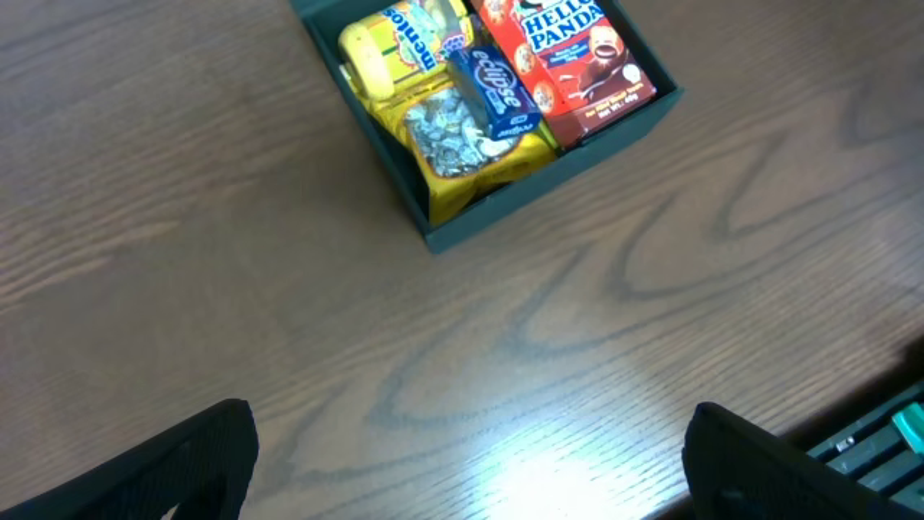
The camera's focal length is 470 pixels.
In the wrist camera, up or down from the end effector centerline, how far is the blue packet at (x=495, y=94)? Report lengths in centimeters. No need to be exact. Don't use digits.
up: three centimetres

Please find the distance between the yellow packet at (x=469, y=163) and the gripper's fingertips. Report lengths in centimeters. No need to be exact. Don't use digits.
twenty-seven centimetres

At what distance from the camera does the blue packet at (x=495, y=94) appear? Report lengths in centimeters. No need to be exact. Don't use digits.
thirty-three centimetres

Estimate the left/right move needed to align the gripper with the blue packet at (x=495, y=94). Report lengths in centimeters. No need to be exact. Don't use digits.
right: two centimetres

